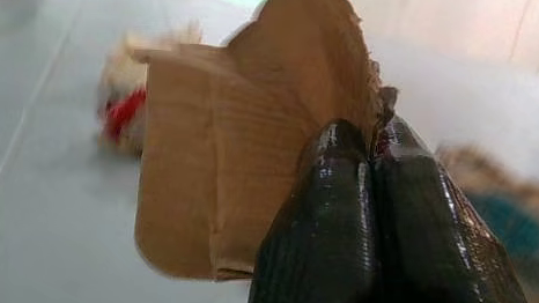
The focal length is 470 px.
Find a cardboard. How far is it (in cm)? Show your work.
Pixel: (235, 109)
Edge pixels: (138, 213), (353, 13)
Size in the image = √((353 - 138)² + (213 - 13)²) = 294 px
Real size ≈ 7.8 cm
Distance from the camera = focal length × real size / size in the image = 470 × 7.8 / 294 = 12.5 cm
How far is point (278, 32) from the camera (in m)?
0.142
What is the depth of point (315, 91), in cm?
12.8
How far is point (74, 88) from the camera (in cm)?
37.7
